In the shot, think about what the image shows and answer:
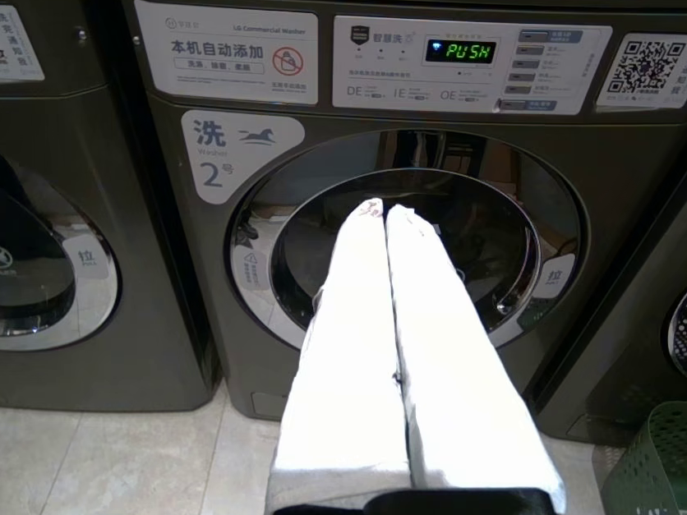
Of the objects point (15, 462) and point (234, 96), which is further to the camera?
point (15, 462)

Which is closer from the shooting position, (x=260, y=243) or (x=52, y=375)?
(x=260, y=243)

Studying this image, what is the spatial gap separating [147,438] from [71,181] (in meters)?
0.728

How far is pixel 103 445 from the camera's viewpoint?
1.212 meters

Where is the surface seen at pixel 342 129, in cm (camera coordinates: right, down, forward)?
(-0.2, -14.8, 62.2)

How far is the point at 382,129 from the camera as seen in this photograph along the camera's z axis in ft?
2.042

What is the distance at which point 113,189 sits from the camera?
2.428 feet

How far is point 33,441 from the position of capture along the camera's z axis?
1211 mm

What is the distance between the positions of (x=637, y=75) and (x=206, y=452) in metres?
1.088

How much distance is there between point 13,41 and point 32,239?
340mm

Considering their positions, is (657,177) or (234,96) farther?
(657,177)

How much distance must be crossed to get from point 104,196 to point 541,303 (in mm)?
683

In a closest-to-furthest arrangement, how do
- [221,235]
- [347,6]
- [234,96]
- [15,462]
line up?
1. [347,6]
2. [234,96]
3. [221,235]
4. [15,462]

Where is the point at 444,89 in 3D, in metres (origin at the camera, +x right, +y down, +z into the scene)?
(0.107, -0.179, 0.577)

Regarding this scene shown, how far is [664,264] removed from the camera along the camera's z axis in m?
0.800

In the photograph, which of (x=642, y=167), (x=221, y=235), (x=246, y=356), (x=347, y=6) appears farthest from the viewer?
(x=246, y=356)

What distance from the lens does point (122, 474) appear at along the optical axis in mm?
1174

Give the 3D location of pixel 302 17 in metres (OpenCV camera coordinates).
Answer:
(-0.041, -0.233, 0.524)

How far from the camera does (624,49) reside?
1.795ft

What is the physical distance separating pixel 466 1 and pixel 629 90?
0.216 meters

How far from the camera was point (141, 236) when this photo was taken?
819mm

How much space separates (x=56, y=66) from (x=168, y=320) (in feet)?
1.686

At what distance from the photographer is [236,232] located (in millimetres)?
774
